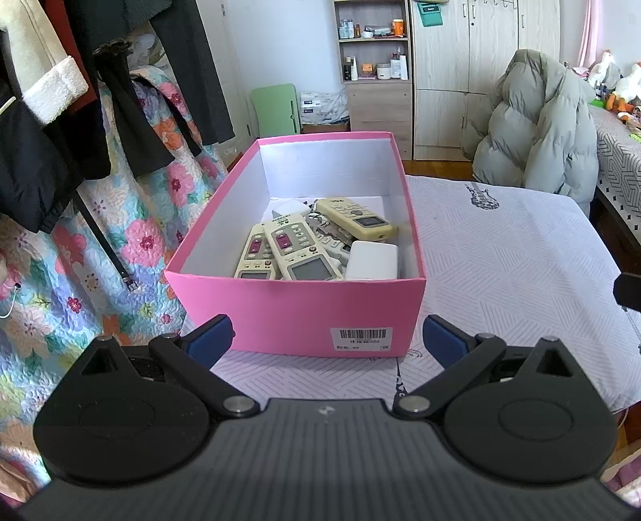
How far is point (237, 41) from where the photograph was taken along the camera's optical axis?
1910 mm

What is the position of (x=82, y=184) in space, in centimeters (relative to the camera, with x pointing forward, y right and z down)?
(57.6, -62.9, -17.1)

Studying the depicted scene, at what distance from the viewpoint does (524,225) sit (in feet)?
1.285

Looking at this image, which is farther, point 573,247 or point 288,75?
point 288,75

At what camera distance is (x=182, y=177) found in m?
1.042

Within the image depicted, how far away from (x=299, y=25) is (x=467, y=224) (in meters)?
2.197

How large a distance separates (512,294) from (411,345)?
15.1 cm

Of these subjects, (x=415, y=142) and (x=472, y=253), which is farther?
(x=415, y=142)

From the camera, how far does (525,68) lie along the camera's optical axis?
0.756 meters

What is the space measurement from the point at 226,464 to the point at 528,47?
240.6cm

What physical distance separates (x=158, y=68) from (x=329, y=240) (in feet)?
3.173

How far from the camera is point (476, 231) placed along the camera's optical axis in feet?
1.291

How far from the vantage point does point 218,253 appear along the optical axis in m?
0.325

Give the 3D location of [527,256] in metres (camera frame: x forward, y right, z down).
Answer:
(0.345, 0.282, 0.009)

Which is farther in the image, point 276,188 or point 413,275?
point 276,188

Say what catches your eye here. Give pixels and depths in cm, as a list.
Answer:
- white-clothed table (509, 256): 35.0 cm
- floral quilt (80, 261): 61.0 cm
- white block (372, 261): 31.0 cm
- pink box (297, 309): 22.4 cm

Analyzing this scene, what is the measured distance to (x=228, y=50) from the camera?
1.867 metres

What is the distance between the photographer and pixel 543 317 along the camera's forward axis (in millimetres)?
273
